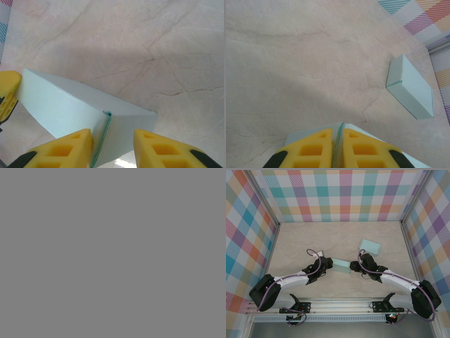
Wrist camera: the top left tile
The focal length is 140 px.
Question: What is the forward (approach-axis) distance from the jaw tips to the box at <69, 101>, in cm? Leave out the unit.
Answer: 3.0

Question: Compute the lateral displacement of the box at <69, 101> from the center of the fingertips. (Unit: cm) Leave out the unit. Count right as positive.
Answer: -3.6

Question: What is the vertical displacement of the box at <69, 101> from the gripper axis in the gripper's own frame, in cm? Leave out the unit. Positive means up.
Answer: 0.8

